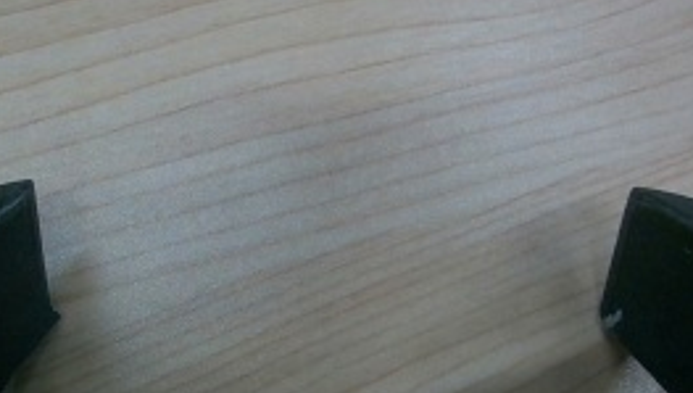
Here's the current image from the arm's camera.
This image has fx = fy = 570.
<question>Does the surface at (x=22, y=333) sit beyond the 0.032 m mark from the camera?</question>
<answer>yes</answer>
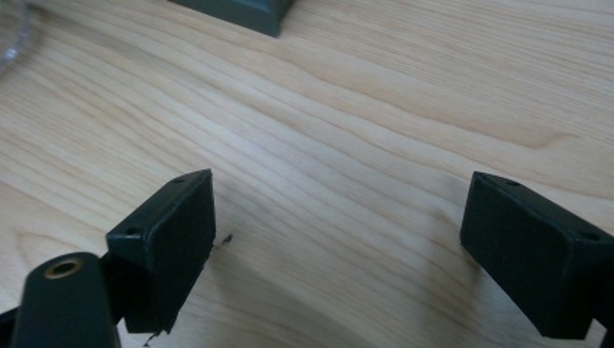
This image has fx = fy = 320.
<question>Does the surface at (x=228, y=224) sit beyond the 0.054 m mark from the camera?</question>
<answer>yes</answer>
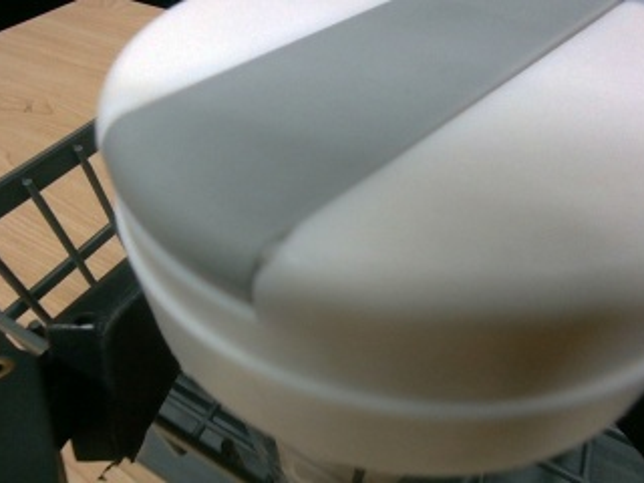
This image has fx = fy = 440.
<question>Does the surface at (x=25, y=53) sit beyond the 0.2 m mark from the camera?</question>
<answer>yes</answer>
